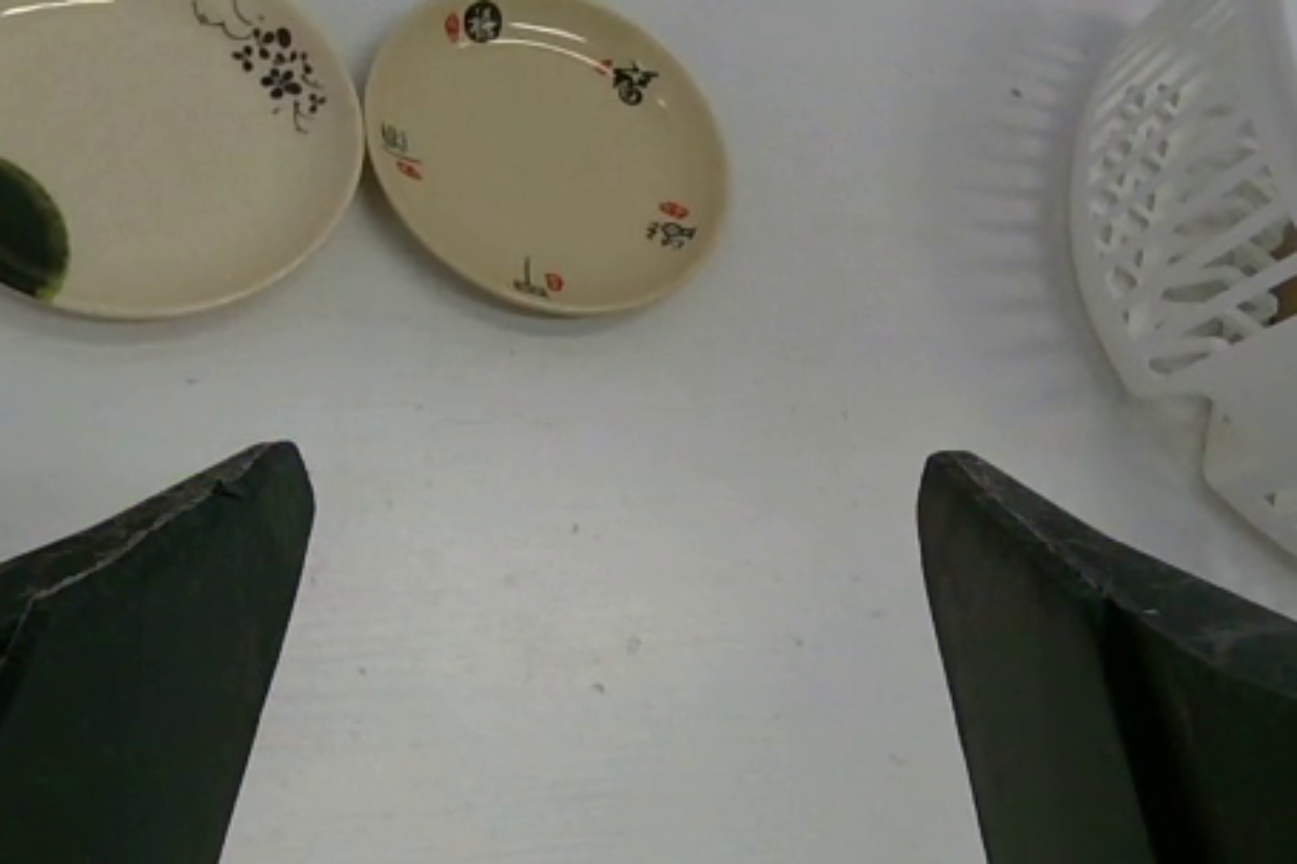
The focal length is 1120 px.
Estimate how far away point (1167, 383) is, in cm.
50.1
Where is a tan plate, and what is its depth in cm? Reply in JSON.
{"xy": [545, 149], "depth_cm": 45.5}
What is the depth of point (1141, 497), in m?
0.512
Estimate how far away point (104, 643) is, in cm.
9.7
